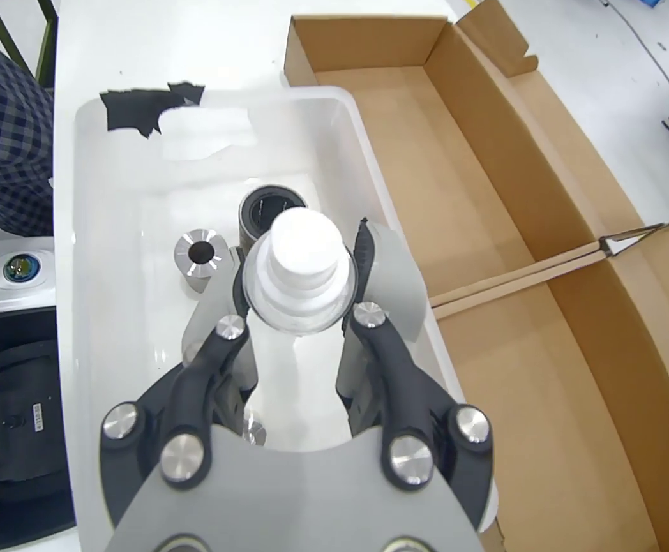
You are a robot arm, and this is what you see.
- What distance separates the spot at (502, 228) from the camera? A rough figure will do.
- Depth: 35 centimeters.
- How far off is the spot at (612, 131) from whoever took this picture? A rough figure will do.
- The spot at (612, 131) sits about 161 centimeters away.
- I need the actual distance from the spot at (37, 418) to the spot at (509, 405), not the on-screen one. A rough figure will do.
- About 64 centimeters, straight-line.
- What's the depth to the spot at (509, 405)? A rough figure will do.
- Maybe 29 centimeters.
- Which of the spot at (37, 418) and the spot at (404, 108) is at the front, depth-wise?
- Looks like the spot at (404, 108).
- Is the spot at (119, 198) nearer the camera than the spot at (196, 57) is? Write 1 for yes and 0 for no.
- 1
- Not the pixel distance, the real one: how far is the spot at (502, 228) from the spot at (119, 198)? A rough figure will do.
- I'd say 39 centimeters.
